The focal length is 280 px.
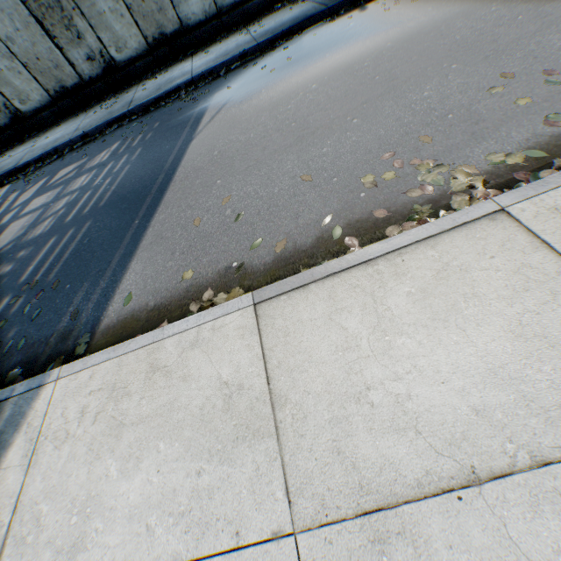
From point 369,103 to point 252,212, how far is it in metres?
2.30

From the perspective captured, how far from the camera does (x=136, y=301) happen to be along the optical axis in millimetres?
2973

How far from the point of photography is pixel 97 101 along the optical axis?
9.48 meters

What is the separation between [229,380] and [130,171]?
5.06 meters

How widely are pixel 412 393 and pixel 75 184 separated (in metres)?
7.17

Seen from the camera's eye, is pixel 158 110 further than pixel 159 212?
Yes

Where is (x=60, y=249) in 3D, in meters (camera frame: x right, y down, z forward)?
(-3.38, -0.48, 4.32)

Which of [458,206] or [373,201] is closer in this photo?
[458,206]

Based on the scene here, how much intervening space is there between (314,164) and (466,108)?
1.72m

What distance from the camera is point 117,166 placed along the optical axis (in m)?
5.71

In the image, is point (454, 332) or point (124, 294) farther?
point (124, 294)

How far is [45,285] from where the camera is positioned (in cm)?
383

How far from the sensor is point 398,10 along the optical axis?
5.63m

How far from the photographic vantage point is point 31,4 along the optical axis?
775cm

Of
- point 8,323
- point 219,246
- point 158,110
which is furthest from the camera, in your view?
point 158,110

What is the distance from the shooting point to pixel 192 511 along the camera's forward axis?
1.48 meters

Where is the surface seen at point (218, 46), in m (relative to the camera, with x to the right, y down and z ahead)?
(-1.86, -7.07, 8.46)

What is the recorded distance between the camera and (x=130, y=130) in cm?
698

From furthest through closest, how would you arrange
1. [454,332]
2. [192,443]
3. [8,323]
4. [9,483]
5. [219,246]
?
[8,323], [219,246], [9,483], [192,443], [454,332]

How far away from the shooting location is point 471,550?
1.09 metres

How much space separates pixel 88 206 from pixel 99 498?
15.7 feet

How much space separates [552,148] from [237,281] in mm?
2927

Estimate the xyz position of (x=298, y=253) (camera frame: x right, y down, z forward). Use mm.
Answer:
(167, -248, 2605)
